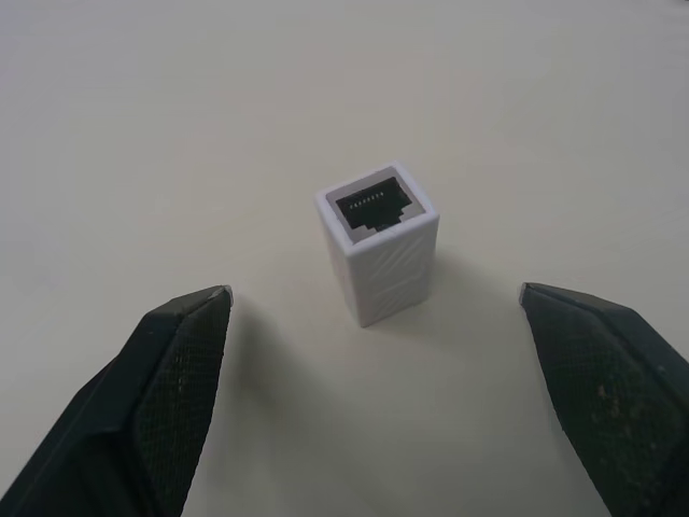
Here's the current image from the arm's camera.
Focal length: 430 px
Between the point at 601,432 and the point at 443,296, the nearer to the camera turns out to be the point at 601,432.
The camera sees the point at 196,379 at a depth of eight centimetres.
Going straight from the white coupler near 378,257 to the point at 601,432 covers five centimetres.
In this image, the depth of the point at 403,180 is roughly nine centimetres.
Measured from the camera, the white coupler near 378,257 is nine centimetres away.
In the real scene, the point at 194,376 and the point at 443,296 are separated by six centimetres, point to point.
